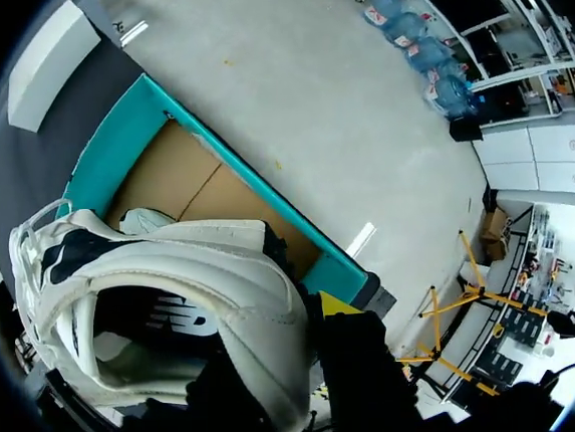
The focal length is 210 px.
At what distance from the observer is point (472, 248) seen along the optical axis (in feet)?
5.642

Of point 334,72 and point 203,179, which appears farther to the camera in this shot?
point 334,72

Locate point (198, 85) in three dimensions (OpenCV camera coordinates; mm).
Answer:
(-542, -759, 993)

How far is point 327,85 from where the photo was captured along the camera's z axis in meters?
1.175

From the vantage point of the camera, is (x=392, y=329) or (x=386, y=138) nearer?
(x=386, y=138)

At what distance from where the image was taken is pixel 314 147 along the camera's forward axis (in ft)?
3.910

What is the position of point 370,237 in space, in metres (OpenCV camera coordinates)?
(0.555, 0.146, 1.329)

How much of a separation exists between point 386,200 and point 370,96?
0.761m

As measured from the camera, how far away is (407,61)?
1315mm

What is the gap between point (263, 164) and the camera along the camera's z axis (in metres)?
1.135

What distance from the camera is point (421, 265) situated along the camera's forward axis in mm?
1485

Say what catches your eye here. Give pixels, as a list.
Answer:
- sneaker [189,259]
- shoebox [118,139]

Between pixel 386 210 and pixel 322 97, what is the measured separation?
0.871 m

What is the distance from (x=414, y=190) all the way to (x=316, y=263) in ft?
4.578

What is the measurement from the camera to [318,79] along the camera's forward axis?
115.8cm

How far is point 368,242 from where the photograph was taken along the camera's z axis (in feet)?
4.360

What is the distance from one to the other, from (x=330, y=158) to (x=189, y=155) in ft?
3.335

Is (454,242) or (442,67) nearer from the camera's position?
(442,67)
